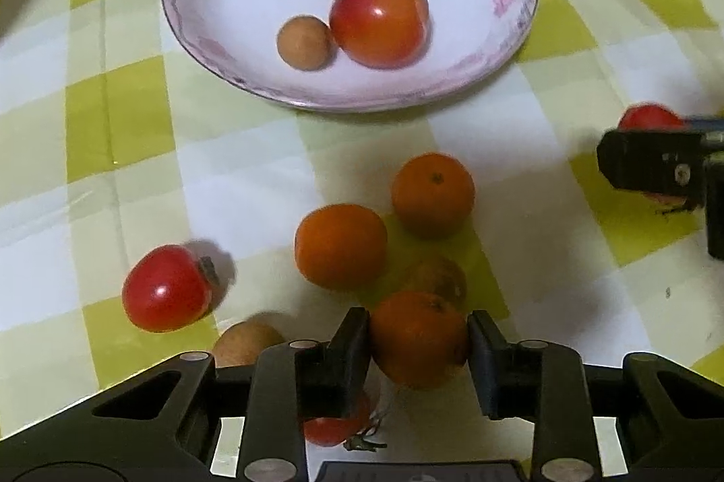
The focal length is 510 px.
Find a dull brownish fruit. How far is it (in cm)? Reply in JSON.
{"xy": [439, 279], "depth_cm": 18.1}
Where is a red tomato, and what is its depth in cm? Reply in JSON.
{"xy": [166, 289], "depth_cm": 15.9}
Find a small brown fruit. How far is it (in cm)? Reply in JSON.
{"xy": [245, 339], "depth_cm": 15.9}
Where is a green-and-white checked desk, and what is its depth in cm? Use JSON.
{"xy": [87, 129], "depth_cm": 19.8}
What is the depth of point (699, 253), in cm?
22.7
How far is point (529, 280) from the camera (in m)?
0.210
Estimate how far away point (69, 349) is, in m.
0.162
